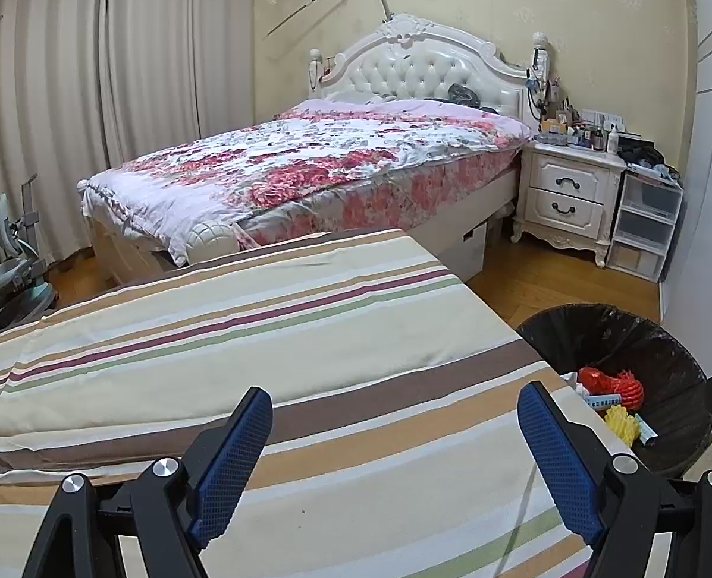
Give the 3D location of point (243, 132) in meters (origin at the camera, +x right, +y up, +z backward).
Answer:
(-0.678, 0.917, -1.939)

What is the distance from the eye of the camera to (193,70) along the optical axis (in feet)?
7.829

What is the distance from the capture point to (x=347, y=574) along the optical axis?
0.145 m

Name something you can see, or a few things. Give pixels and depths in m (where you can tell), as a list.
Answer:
- chair (13, 265)
- striped cloth (269, 325): 0.333 m
- bin (627, 329): 0.396 m

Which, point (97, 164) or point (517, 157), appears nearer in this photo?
point (517, 157)

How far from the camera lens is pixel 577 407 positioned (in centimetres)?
21.4

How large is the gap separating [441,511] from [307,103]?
8.860 feet

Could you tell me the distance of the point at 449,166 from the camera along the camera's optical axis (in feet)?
3.702

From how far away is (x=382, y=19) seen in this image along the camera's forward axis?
7.008 ft

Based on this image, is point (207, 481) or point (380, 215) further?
point (380, 215)

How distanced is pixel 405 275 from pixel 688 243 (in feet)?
4.554

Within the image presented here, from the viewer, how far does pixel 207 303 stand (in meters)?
0.373

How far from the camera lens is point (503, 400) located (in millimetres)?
232

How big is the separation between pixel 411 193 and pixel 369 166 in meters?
0.168

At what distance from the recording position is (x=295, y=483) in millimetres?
195

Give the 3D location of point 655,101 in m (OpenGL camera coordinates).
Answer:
(1.604, 1.062, -1.293)

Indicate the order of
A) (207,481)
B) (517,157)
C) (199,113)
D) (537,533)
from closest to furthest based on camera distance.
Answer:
(207,481) → (537,533) → (517,157) → (199,113)

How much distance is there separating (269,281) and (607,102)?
2.130 m
